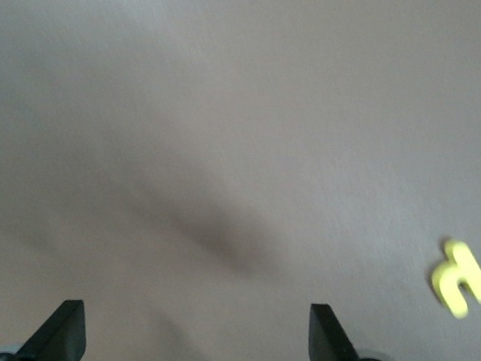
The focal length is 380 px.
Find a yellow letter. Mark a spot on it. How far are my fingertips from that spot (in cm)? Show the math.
Where the fingertips would meet: pixel (197, 322), depth ≈ 16.4 cm
Yellow letter: pixel (460, 267), depth ≈ 19.3 cm
Ahead = object depth − fingertip depth = 19.3 − 16.4 = 2.9 cm
Right of the fingertips ≈ 13.2 cm
Down from the fingertips ≈ -1.6 cm
Distance = √(ahead² + right² + down²) = √(2.9² + 13.2² + (-1.6)²) = 13.6 cm
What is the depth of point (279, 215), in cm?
19.9
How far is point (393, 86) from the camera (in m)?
0.192
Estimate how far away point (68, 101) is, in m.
0.193
